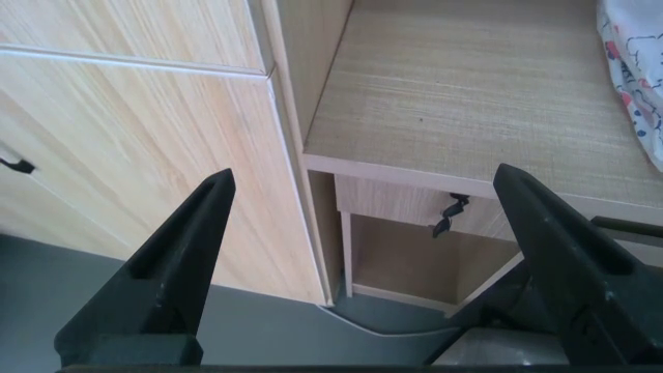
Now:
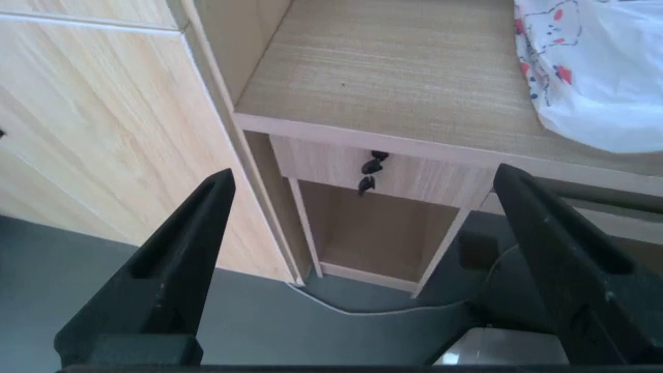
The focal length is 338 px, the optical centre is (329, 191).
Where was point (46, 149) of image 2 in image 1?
[78, 183]
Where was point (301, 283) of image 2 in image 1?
[331, 304]
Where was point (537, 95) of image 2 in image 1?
[645, 133]
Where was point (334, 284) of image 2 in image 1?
[363, 304]
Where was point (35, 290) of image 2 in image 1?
[51, 313]
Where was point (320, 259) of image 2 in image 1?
[354, 281]
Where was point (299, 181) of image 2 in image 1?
[353, 215]
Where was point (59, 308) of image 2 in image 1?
hidden
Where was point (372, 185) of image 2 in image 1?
[448, 226]
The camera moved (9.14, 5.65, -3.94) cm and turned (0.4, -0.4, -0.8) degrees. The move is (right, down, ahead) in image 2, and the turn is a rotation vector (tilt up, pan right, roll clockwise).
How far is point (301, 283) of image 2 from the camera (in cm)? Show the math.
Match in image 1: (331, 304)
Lens distortion: small
Without the rotation = (331, 304) rotated by (-0.4, 0.4, 0.8) degrees = (332, 307)
Parallax in x = 332 − 301 = 31 px
Pixels from centre = 332 − 329 = 3 px
Depth = (focal length × move right − pixels from centre × move ahead) ÷ parallax = (338 × 9.14 − 3 × (-3.94)) ÷ 31 = (3089.32 − (-11.82)) ÷ 31 = 3101.14 ÷ 31 = 100.0 cm
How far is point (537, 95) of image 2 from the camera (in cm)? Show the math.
Match in image 1: (645, 133)
Lens distortion: small
Without the rotation = (645, 133) rotated by (-0.4, 0.4, 0.8) degrees = (650, 140)
Parallax in x = 650 − 537 = 113 px
Pixels from centre = 650 − 329 = 321 px
Depth = (focal length × move right − pixels from centre × move ahead) ÷ parallax = (338 × 9.14 − 321 × (-3.94)) ÷ 113 = (3089.32 − (-1264.74)) ÷ 113 = 4354.06 ÷ 113 = 38.5 cm
